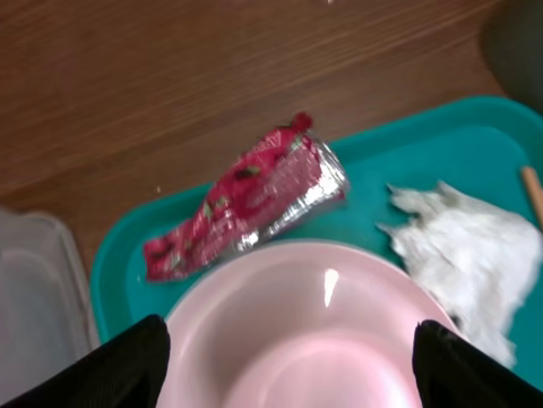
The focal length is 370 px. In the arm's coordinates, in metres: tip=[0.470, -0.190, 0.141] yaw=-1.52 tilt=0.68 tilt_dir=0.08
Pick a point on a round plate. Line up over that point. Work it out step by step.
Round plate: pixel (293, 326)
Spot straight below the gripper: (295, 309)
Gap right in the image ≈ -0.002 m
Gap up in the image ≈ -0.011 m
Image right, in the arm's axes = (cos(yaw), sin(yaw)) = (cos(-1.52), sin(-1.52)) = (0.051, -0.999)
Image up, in the arm's axes = (-sin(yaw), cos(yaw)) = (0.999, 0.051)
Move = gap right × image right + gap up × image up = -0.002 × (0.051, -0.999) + (-0.011) × (0.999, 0.051) = (-0.011, 0.001) m
Goal = tip + move = (0.470, -0.190) + (-0.011, 0.001) = (0.459, -0.189) m
Length of the move = √((-0.011)² + 0.001²) = 0.011 m
Lined up to begin with (within 0.02 m)? 0.011 < 0.02, so yes
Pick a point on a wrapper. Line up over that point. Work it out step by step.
Wrapper: pixel (285, 180)
Spot straight below the gripper: (295, 309)
Gap right in the image ≈ -0.006 m
Gap up in the image ≈ 0.074 m
Image right, in the arm's axes = (cos(yaw), sin(yaw)) = (cos(-1.52), sin(-1.52)) = (0.051, -0.999)
Image up, in the arm's axes = (-sin(yaw), cos(yaw)) = (0.999, 0.051)
Move = gap right × image right + gap up × image up = -0.006 × (0.051, -0.999) + 0.074 × (0.999, 0.051) = (0.074, 0.010) m
Goal = tip + move = (0.470, -0.190) + (0.074, 0.010) = (0.544, -0.180) m
Length of the move = √(0.074² + 0.010²) = 0.075 m
Lined up to begin with (within 0.02 m)? 0.075 ≥ 0.02, so no
